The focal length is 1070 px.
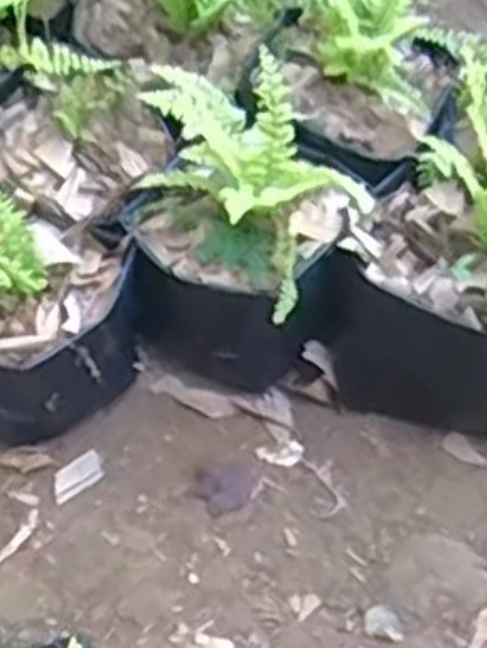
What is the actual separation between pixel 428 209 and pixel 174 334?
7.85 inches

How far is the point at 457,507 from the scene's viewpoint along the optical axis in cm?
74.4

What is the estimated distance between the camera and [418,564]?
0.708 meters

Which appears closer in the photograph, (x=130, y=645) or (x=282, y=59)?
(x=130, y=645)

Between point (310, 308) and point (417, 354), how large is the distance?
0.081 meters

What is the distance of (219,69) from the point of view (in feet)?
2.850

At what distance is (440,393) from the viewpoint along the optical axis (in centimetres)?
77.6

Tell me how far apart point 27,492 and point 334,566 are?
22.7cm

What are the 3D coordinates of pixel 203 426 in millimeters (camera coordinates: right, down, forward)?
(-30, 77, 790)

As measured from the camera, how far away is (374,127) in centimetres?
81.7

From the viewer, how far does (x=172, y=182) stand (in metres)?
0.758

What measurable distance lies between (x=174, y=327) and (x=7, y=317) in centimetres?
12.6

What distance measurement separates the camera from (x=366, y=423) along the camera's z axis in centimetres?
79.1

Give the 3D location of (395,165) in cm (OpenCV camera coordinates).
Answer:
(10.7, -11.2, 78.2)

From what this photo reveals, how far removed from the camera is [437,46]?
826 millimetres

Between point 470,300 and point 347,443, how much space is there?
0.151 metres

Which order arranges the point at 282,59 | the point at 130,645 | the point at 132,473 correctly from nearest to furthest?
1. the point at 130,645
2. the point at 132,473
3. the point at 282,59

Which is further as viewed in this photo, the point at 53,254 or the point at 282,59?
the point at 282,59

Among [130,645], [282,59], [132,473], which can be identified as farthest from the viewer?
[282,59]

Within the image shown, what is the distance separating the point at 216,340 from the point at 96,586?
19.6 cm

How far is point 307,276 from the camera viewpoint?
2.482 feet

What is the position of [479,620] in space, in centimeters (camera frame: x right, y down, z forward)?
(15.3, 19.3, 69.4)

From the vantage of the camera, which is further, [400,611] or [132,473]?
[132,473]
